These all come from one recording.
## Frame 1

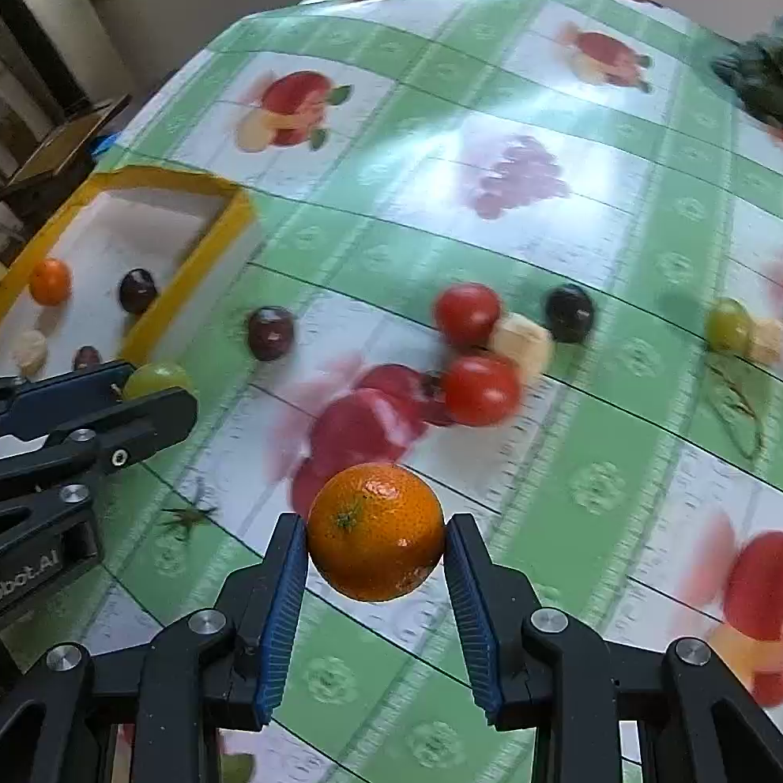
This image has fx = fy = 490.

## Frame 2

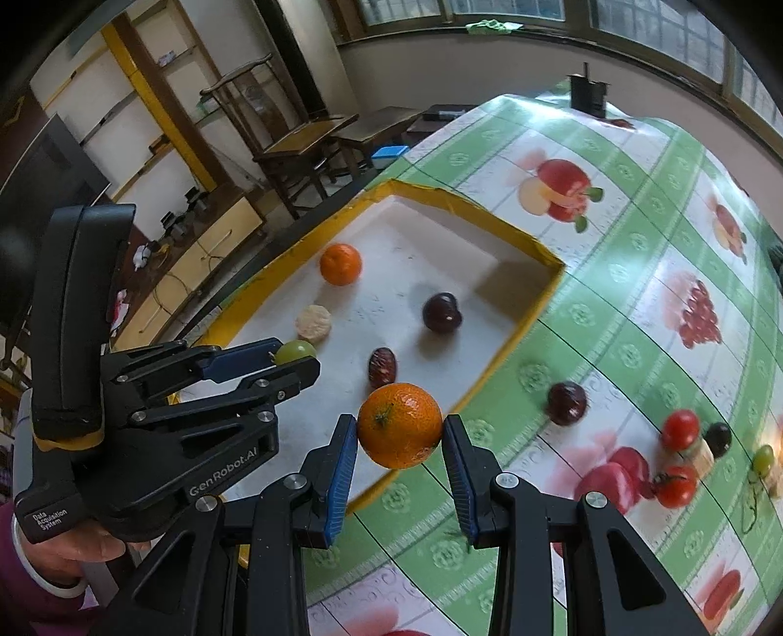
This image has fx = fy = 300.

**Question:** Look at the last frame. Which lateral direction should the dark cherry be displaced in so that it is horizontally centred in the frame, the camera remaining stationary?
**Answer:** left

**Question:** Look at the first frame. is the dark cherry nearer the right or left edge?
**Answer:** left

